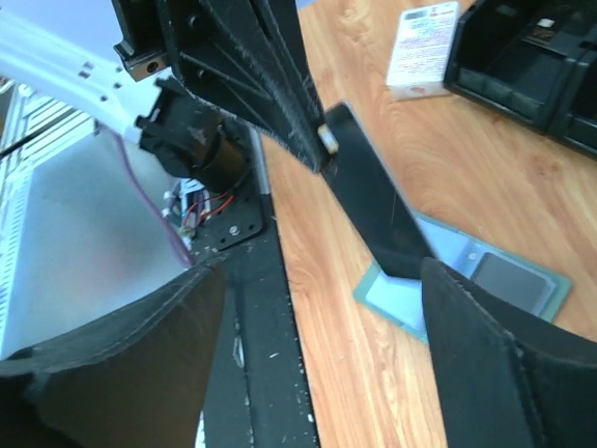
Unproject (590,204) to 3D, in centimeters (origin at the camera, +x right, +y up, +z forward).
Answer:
(24.6, 1.6, 35.8)

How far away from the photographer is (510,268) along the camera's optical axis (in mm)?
363

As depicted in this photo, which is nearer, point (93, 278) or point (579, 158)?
point (579, 158)

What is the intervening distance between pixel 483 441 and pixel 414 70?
1.467ft

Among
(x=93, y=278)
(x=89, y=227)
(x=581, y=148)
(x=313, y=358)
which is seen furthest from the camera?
(x=89, y=227)

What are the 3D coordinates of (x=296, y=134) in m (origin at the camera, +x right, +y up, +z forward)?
(0.000, 0.038, 0.189)

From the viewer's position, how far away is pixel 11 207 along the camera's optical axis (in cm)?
81.9

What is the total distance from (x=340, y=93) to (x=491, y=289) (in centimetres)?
30.7

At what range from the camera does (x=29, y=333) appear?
25.45 inches

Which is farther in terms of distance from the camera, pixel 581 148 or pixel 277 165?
pixel 277 165

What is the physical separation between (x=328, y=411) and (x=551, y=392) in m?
0.37

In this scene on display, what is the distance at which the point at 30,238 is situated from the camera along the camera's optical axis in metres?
0.75

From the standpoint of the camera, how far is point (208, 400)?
45.6 cm

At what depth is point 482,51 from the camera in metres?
0.43

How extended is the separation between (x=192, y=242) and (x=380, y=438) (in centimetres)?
32.0

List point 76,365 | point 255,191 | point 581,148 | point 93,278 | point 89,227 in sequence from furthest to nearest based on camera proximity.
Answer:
1. point 89,227
2. point 93,278
3. point 255,191
4. point 581,148
5. point 76,365

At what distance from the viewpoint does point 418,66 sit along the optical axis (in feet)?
1.54

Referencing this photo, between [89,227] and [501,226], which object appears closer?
[501,226]

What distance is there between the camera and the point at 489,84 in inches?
15.84

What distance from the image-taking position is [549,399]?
61mm

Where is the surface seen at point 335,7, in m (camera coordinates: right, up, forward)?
(0.053, 0.307, 0.622)

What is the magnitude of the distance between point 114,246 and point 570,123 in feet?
1.87
